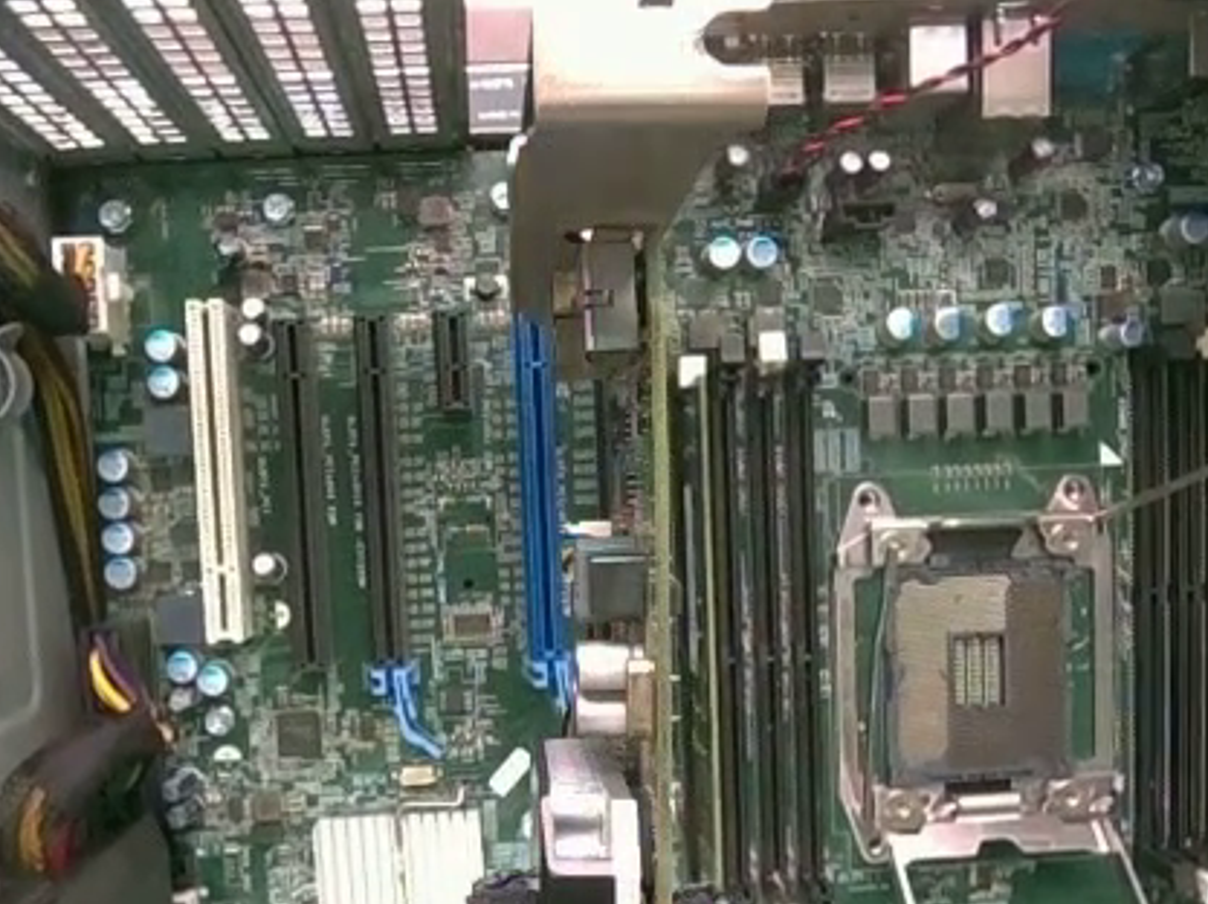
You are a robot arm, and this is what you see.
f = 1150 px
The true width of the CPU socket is 0.078 metres.
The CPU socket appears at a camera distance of 0.306 metres.
